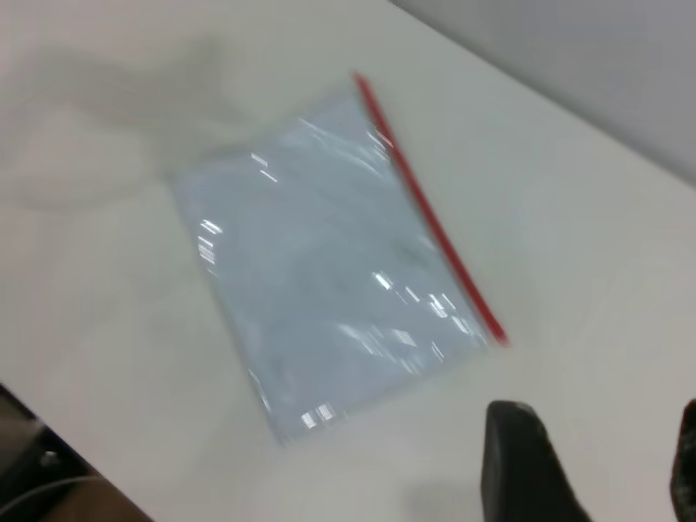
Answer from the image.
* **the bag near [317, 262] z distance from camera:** 0.660 m
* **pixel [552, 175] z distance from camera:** 0.670 m
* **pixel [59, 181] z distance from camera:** 0.714 m
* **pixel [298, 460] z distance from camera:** 0.601 m
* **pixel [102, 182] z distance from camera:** 0.710 m
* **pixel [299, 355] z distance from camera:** 0.630 m
